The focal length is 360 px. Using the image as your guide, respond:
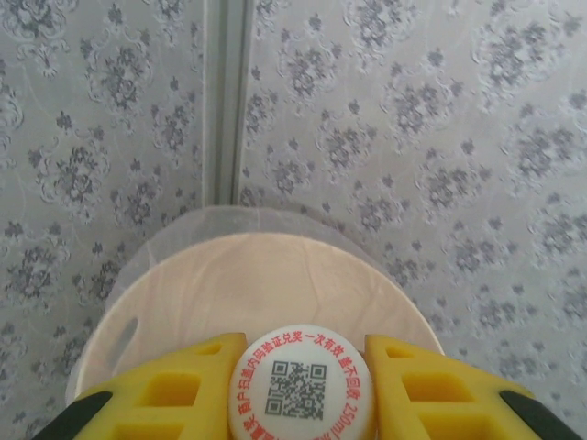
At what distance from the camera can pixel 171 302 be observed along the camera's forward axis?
336 mm

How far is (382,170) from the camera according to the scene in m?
0.39

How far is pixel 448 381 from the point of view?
69 millimetres

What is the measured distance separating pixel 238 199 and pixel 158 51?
23.1cm

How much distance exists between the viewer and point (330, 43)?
0.34 meters

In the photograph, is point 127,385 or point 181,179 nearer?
point 127,385

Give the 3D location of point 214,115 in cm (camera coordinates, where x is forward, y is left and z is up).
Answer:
(41.0, 9.6, 11.9)

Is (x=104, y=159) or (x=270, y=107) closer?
(x=104, y=159)

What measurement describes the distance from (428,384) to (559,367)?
18.51 inches

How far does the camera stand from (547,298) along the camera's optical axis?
38.2cm

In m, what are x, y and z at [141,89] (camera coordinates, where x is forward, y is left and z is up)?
(0.311, 0.136, 0.114)

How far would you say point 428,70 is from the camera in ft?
1.04

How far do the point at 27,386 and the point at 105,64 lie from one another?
0.979 feet

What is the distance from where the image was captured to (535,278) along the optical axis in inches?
14.81

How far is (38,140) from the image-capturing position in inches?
9.73

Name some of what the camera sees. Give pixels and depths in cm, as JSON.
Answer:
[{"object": "white-capped plastic bottle", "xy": [300, 380], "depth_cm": 7.5}]

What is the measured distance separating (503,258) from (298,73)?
0.29m

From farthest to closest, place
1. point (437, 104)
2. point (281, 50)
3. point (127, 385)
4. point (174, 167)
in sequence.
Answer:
point (174, 167) > point (281, 50) > point (437, 104) > point (127, 385)
